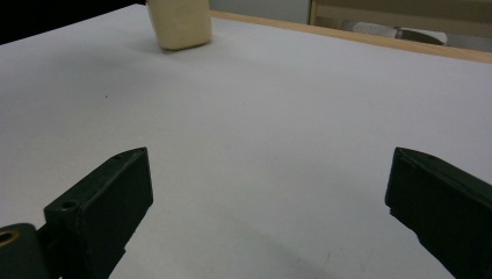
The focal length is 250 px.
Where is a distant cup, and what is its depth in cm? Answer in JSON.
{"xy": [178, 22], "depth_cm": 34.7}
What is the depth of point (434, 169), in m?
0.076
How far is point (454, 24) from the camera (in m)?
1.075
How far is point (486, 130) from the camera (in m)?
0.211
